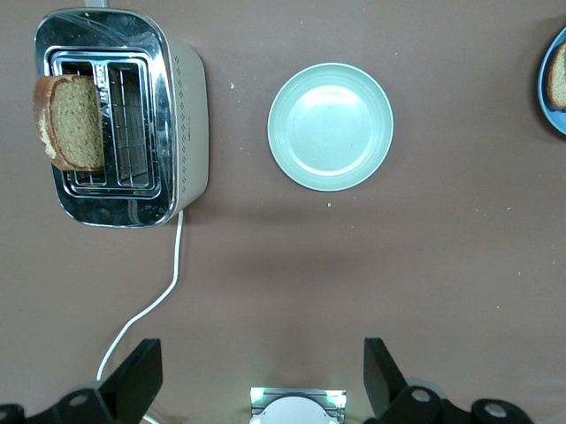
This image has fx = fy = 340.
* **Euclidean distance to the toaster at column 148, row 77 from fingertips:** 13.3in.
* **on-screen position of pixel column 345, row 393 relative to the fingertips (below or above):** Below.
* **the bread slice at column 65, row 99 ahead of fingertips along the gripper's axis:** 8.5in.
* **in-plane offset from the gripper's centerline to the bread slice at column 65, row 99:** Left by 8.9in, up by 6.6in.
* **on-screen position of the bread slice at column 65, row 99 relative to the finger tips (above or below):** Above.
